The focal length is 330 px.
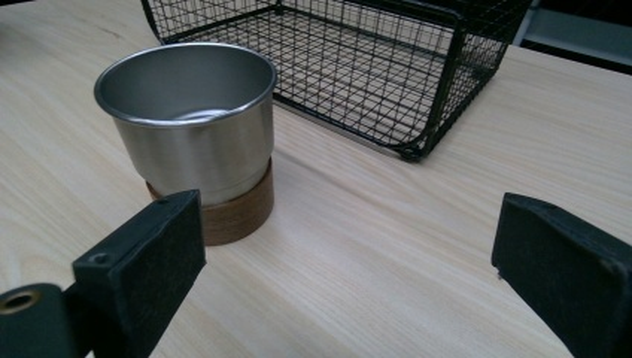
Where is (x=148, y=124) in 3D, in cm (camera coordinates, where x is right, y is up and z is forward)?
(-6.3, 2.0, 12.1)

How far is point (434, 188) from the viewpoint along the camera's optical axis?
22.4cm

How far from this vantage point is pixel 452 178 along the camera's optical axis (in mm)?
232

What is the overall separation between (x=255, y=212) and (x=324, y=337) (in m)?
0.073

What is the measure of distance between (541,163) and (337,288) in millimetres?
197

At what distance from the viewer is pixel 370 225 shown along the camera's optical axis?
19.7 centimetres

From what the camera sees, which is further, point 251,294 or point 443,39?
point 443,39

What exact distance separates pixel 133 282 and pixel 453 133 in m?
0.268

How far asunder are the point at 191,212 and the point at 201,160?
60mm

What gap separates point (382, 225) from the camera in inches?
7.76

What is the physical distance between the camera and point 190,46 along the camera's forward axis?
0.581 feet

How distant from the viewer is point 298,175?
226mm

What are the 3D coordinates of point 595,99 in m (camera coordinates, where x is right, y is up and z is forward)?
(0.290, 0.082, 0.333)

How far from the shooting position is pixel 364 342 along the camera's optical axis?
0.147 meters

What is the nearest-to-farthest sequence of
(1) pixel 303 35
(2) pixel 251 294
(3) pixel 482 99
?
(2) pixel 251 294 → (3) pixel 482 99 → (1) pixel 303 35

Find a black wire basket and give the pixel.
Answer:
(358, 67)

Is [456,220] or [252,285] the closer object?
[252,285]

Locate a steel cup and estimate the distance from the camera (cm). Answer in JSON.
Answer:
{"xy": [190, 134], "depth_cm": 12.6}

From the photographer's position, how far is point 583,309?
6.4 cm
